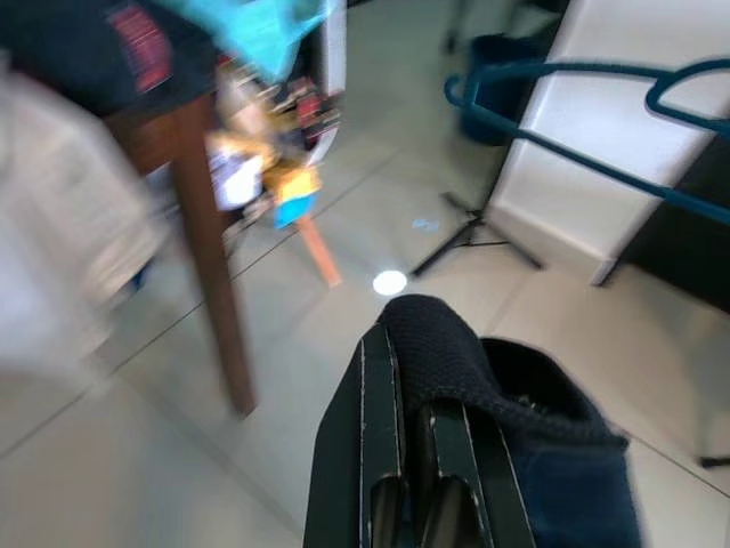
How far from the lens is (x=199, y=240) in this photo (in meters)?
0.53

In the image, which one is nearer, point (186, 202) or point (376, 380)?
point (376, 380)

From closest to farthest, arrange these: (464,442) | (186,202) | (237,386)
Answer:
(464,442), (186,202), (237,386)

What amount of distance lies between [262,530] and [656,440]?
0.80 meters

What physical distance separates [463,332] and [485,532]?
4.7 cm

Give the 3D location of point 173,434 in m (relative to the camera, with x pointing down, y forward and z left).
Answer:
(0.302, 0.861, 0.360)

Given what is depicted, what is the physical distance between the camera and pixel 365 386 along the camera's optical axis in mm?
79

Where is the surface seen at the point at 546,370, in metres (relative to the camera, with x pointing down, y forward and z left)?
(0.026, 0.124, -0.048)

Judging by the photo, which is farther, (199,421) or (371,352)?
(199,421)

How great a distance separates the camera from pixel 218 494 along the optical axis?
0.82 m

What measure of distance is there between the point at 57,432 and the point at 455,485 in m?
1.02

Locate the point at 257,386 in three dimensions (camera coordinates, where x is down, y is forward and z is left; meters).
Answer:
(0.225, 0.917, 0.217)

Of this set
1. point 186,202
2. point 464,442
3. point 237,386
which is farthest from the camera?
point 237,386

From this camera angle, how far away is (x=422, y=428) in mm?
73

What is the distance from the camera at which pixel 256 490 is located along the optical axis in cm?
82.7

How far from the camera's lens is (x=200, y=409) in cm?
88.8

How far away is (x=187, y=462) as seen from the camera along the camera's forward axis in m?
0.84

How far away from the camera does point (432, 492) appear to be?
0.218ft

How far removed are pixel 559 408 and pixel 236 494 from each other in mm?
838

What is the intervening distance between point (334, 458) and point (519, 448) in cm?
3.4

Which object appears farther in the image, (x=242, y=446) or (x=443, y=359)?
(x=242, y=446)

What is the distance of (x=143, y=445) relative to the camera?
848mm
